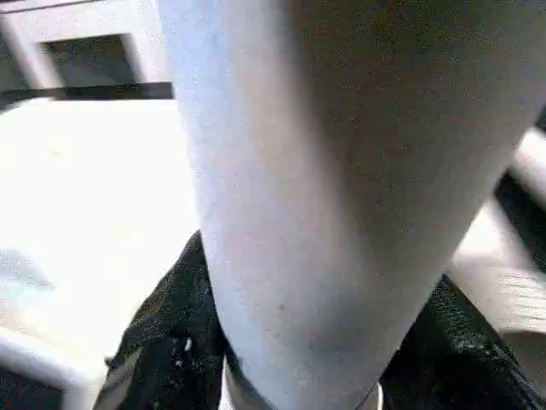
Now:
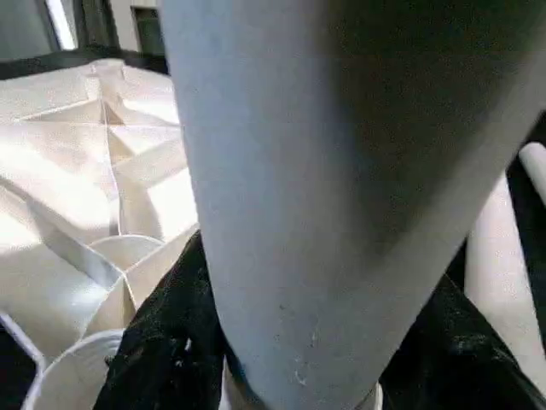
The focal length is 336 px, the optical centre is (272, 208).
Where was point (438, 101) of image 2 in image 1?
on the gripper
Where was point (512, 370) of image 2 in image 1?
on the gripper
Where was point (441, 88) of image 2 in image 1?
on the gripper
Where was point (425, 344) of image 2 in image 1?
on the gripper
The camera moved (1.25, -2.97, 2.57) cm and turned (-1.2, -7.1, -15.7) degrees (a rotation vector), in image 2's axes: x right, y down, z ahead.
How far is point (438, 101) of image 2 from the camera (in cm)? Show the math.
In image 1: it moves with the camera, so can't triangulate
Depth: about 3.8 cm
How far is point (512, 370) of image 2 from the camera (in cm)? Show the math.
In image 1: it moves with the camera, so can't triangulate
Depth: about 6.2 cm
